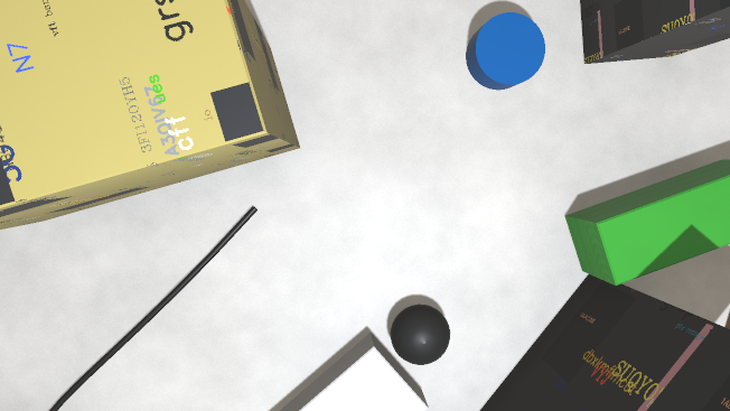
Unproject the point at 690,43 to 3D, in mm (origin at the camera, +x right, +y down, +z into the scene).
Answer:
(183, -91, 377)

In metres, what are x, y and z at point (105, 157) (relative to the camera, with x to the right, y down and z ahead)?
(-0.080, -0.015, 0.214)

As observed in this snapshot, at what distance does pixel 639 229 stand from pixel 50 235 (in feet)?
1.161

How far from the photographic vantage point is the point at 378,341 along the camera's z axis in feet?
1.443

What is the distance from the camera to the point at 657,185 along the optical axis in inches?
16.97

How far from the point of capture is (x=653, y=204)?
38.6 cm

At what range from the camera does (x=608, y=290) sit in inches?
15.87

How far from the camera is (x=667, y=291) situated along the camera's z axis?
447mm

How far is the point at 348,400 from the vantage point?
40.5cm

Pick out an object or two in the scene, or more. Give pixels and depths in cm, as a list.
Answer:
- ball (420, 334): 40.3 cm
- block (677, 218): 38.7 cm

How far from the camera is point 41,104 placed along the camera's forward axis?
0.212m

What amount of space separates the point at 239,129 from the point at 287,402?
0.889 feet

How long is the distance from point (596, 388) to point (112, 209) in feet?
0.989

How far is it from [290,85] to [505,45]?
133 mm

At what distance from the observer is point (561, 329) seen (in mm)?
422
